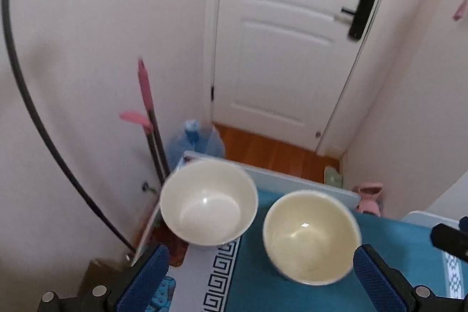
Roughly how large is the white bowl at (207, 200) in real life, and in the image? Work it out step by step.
Actual size ≈ 10.5 cm
Opposite edges: (160, 195), (257, 209)
Size in pixels = √((257 - 160)² + (209 - 195)²) = 98 px
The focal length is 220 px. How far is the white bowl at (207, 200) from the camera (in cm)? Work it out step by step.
Depth = focal length × actual size / size in pixels = 220 × 10.5 / 98 = 23.6 cm
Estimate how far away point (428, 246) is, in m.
0.286
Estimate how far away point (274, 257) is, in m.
0.203
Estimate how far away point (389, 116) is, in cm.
71.7
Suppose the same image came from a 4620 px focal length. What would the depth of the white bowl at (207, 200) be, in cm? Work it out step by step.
Depth = focal length × actual size / size in pixels = 4620 × 10.5 / 98 = 495.0 cm
